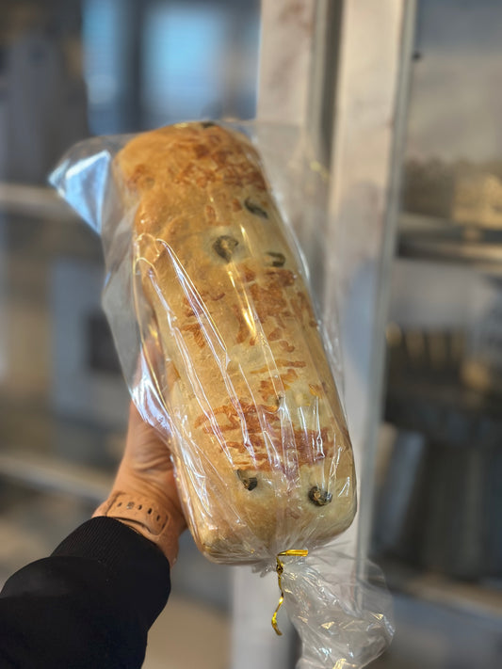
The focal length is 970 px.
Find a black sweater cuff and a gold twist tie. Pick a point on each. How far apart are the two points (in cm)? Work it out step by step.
Black sweater cuff: at (123, 562), depth ~ 66.5 cm
Gold twist tie: at (280, 581), depth ~ 62.7 cm
Gap across the image ~ 10.6 cm
Depth gap = 66.5 - 62.7 = 3.8 cm
Total distance = sqrt(gap across the image**2 + depth gap**2) = sqrt(10.6**2 + 3.8**2) = 11.3 cm
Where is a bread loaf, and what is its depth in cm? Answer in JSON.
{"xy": [235, 348], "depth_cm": 62.5}
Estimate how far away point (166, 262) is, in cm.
64.6
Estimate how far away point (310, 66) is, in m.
0.849
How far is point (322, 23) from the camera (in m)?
0.847
